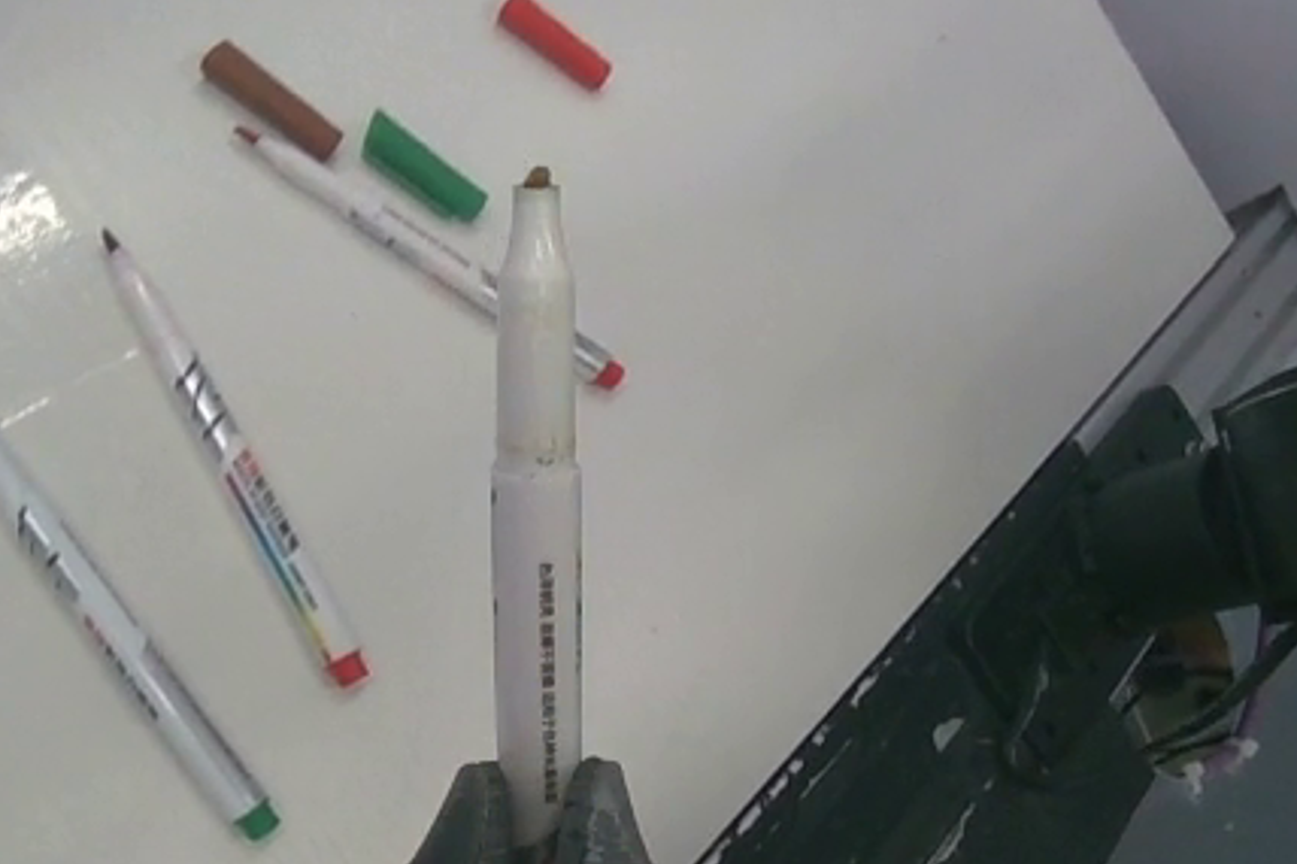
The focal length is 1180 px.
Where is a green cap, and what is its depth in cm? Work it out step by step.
Position in the image: (392, 153)
Opposite edges: (367, 130), (474, 215)
Span in the image = √((474 − 367)² + (215 − 130)²) = 137 px
Actual span ≈ 4.0 cm
Depth = focal length × actual span ÷ span in the image = 1180 × 4.0 ÷ 137 = 34.5 cm
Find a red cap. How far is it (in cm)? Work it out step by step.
Position in the image: (525, 16)
Opposite edges: (507, 4), (606, 78)
Span in the image = √((606 − 507)² + (78 − 4)²) = 124 px
Actual span ≈ 4.0 cm
Depth = focal length × actual span ÷ span in the image = 1180 × 4.0 ÷ 124 = 38.1 cm
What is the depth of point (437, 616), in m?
0.34
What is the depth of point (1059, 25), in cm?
57.5
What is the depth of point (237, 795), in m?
0.29
